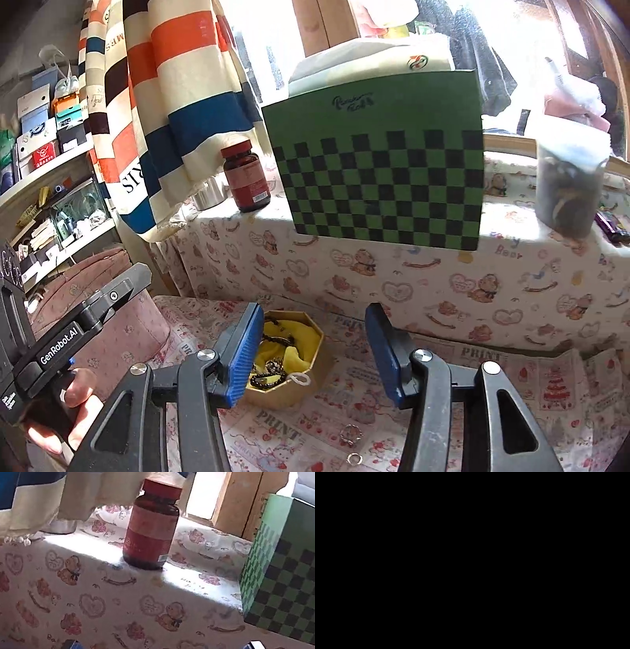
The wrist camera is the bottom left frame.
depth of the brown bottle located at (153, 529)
approximately 12 inches

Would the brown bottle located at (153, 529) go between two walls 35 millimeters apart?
no

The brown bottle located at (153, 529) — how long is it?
approximately 4 inches

